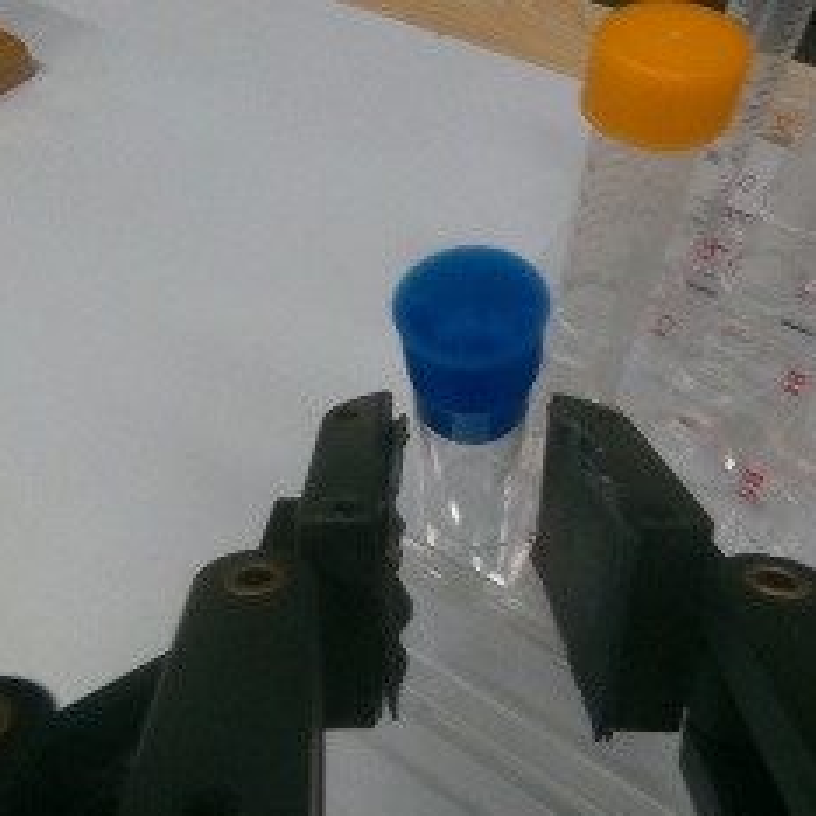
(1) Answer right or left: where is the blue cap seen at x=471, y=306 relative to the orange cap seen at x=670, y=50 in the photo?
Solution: Left
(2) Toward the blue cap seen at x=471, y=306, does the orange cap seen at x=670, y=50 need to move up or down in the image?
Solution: Down
